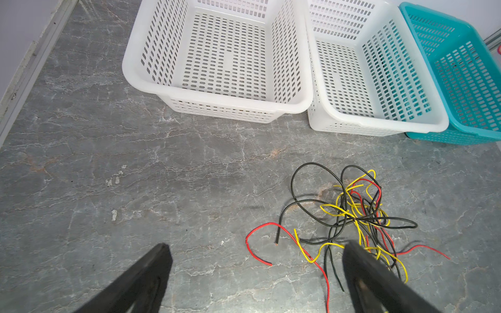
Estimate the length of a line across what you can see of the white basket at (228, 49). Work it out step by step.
Physical size: about 27.0 cm
Opposite edges: (123, 61), (309, 61)
Size in the image = 309 - 123 = 186 px
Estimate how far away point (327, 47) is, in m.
0.478
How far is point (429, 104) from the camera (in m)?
0.348
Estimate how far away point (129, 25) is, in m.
0.373
